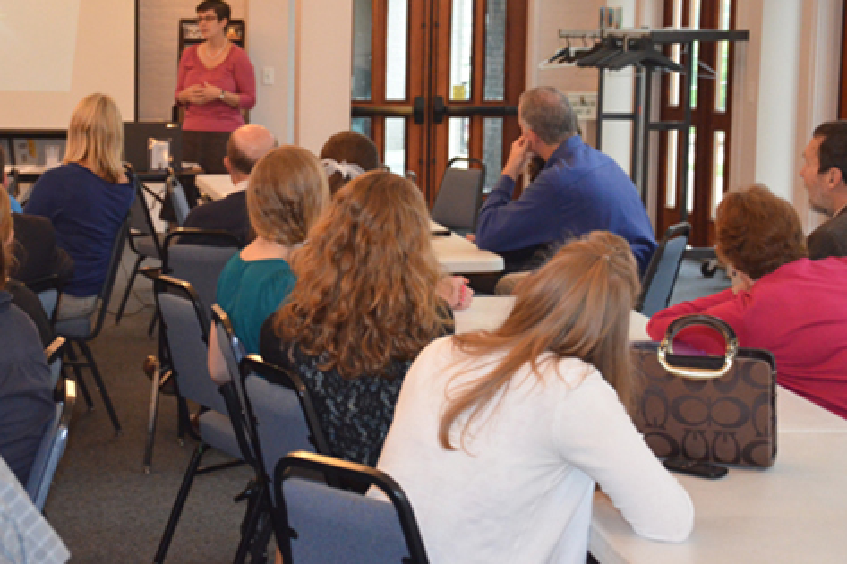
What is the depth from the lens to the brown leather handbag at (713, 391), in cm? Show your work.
Opposite edges: (704, 315), (704, 464)
Actual size across the line of sight ≈ 26.0 cm
Size in pixels = 464 - 315 = 149 px
Focal length ≈ 1050 px
Distance from the camera = focal length · actual size / size in pixels = 1050 · 26.0 / 149 = 183.2 cm
